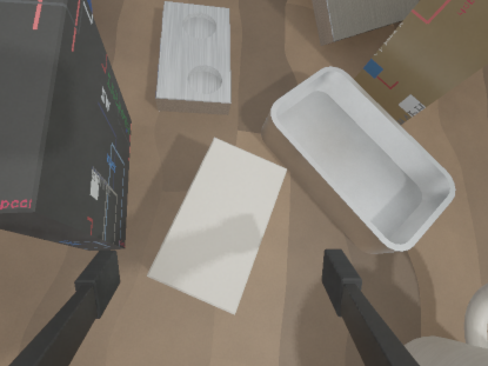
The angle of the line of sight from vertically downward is 20 degrees.
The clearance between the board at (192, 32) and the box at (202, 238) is 36mm.
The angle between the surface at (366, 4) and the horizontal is 32 degrees.
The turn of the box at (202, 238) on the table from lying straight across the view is 68 degrees.
